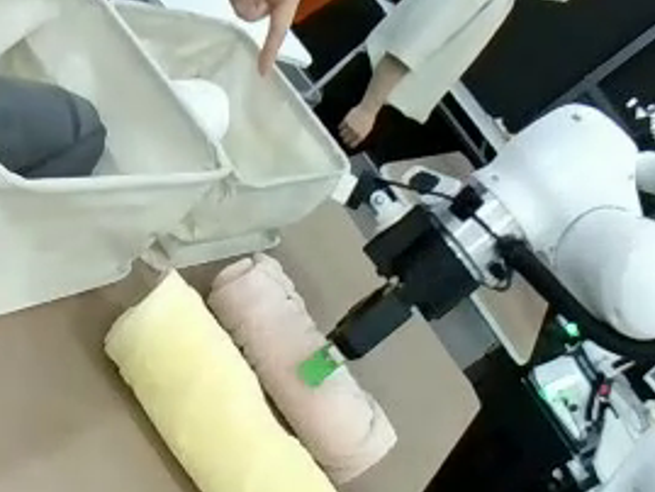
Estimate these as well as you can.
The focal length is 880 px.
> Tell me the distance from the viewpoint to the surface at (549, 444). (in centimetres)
roughly 205.3cm
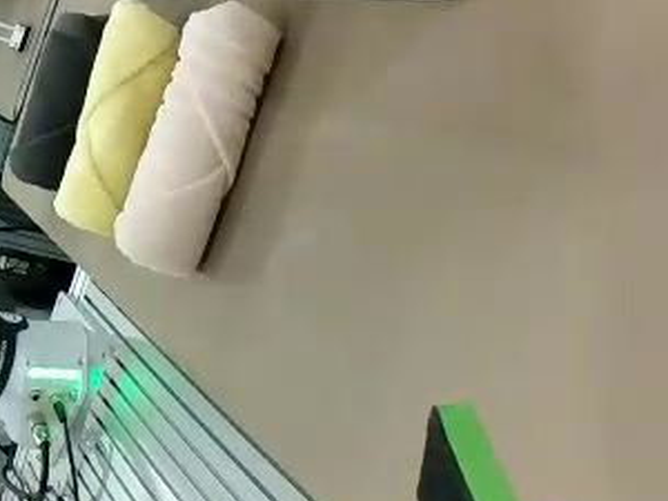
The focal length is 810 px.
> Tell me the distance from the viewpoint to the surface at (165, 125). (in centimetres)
roughly 61.4cm
